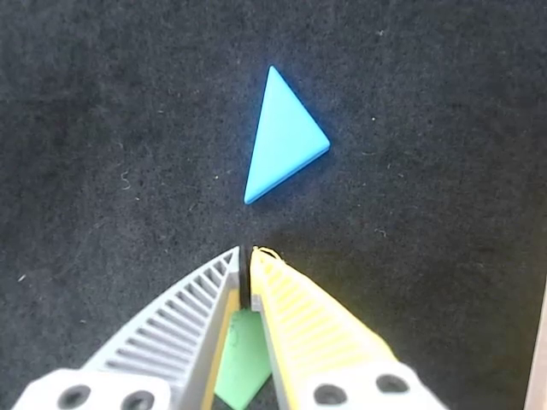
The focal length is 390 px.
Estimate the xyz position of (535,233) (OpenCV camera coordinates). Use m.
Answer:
(0.087, 0.011, 0.126)

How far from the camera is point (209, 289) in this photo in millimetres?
110

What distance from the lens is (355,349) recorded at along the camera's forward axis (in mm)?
85

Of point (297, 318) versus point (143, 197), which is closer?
point (297, 318)

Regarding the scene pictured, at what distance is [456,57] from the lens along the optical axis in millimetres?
132

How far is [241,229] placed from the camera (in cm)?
13.4

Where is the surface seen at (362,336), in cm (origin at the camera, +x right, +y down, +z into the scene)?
(2.3, 3.1, 8.9)

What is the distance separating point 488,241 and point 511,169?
0.97 inches

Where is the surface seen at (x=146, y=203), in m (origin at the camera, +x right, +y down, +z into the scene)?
(-0.042, 0.001, 0.137)

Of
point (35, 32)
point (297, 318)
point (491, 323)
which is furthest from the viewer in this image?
point (35, 32)

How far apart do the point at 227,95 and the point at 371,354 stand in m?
0.096

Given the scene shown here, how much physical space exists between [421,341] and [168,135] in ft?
0.361

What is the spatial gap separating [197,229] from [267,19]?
78mm

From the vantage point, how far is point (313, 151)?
12.5 centimetres

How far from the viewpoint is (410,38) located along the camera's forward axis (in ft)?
0.438

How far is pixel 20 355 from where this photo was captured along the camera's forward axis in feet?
0.451

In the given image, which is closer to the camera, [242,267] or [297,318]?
[297,318]

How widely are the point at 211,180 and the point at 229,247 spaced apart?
0.024 m

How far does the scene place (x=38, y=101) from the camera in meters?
0.144

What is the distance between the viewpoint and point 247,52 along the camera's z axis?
13.8cm

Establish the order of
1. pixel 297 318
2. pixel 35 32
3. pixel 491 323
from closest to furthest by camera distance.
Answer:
pixel 297 318 → pixel 491 323 → pixel 35 32

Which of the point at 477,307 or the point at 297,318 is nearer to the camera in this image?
the point at 297,318

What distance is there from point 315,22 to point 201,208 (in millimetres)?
77
